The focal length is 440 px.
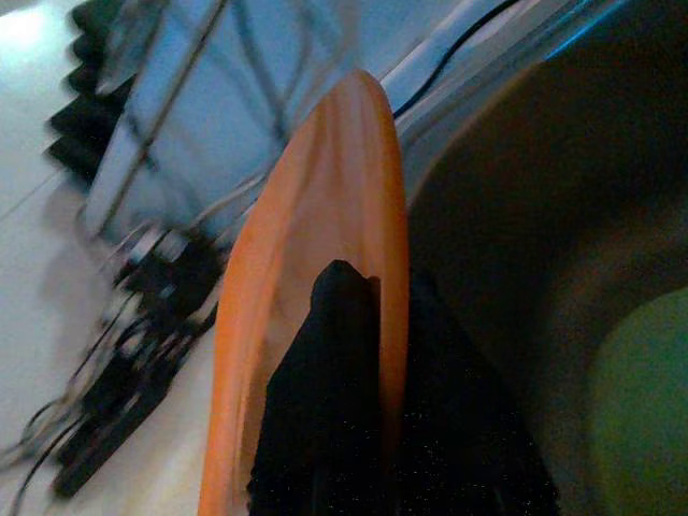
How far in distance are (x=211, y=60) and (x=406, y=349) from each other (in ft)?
1.475

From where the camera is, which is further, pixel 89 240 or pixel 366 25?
pixel 89 240

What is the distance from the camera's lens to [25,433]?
636 mm

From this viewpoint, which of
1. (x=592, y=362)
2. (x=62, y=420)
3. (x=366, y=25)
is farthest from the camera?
(x=62, y=420)

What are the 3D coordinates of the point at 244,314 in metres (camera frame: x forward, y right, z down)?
(0.220, -0.048, 0.033)

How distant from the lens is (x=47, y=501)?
0.554 metres

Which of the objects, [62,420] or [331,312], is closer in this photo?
[331,312]

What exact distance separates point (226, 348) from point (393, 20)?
12.42 inches

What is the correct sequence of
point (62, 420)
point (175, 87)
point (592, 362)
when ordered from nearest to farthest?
point (592, 362) < point (175, 87) < point (62, 420)

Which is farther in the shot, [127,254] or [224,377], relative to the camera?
[127,254]

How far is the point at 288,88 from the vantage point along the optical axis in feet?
1.433

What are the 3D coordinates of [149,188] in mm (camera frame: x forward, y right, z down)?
(643, -283, -92)

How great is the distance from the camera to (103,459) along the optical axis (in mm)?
533

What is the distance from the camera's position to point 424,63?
39.0 centimetres

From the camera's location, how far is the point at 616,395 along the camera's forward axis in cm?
26.3

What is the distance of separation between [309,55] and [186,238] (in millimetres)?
374

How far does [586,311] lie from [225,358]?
0.255m

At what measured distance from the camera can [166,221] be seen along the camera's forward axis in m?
0.680

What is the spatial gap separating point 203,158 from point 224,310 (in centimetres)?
35.9

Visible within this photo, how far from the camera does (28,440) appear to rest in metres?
0.631

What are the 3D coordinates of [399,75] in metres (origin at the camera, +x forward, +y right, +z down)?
(0.406, 0.058, -0.165)

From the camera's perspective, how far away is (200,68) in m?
0.450

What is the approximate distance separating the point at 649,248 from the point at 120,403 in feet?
1.830
